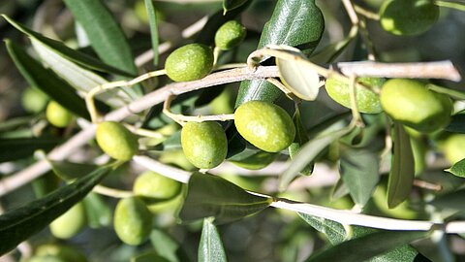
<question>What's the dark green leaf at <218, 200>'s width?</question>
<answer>Approximately 1.3 centimeters.</answer>
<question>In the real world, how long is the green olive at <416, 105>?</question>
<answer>Maybe 1.9 centimeters.</answer>
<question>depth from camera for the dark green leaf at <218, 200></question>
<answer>27.0 centimeters.</answer>
